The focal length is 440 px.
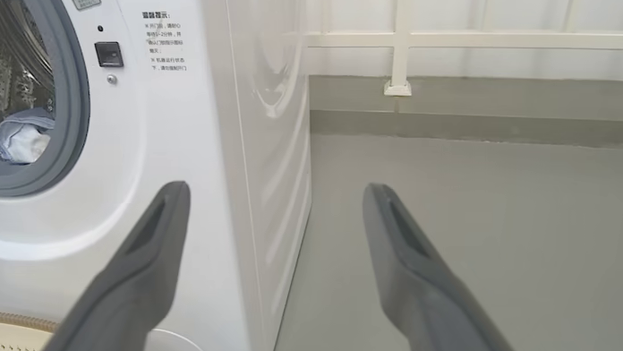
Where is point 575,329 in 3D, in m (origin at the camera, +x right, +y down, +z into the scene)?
(0.386, 0.228, 0.697)

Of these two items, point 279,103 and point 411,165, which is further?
point 411,165

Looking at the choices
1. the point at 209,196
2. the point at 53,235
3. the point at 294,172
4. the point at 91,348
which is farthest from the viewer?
the point at 294,172

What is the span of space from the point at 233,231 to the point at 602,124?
1.075 m

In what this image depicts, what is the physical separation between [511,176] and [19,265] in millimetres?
992

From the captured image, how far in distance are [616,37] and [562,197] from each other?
1.592 ft

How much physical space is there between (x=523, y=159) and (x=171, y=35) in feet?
3.323

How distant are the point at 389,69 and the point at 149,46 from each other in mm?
1124

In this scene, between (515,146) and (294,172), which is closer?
(294,172)

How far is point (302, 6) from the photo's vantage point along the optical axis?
2.343 ft

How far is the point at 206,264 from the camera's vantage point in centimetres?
45.0

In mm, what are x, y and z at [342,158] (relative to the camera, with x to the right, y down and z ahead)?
(73, -44, 1148)

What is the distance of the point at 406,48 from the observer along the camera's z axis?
4.123ft

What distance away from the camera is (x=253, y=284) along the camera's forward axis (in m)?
0.512

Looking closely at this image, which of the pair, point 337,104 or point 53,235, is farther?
point 337,104

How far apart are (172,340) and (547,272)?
62.9 centimetres

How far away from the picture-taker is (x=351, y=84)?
1.400 m

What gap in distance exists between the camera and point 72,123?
404 millimetres

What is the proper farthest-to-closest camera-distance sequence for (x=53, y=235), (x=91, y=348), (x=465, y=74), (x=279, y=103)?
(x=465, y=74) > (x=279, y=103) > (x=53, y=235) > (x=91, y=348)

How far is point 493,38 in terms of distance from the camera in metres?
1.209

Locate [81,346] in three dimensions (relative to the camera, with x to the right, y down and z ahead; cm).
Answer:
(-3.5, 2.6, 6.3)

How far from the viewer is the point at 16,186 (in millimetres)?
465

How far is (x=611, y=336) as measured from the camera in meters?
0.684
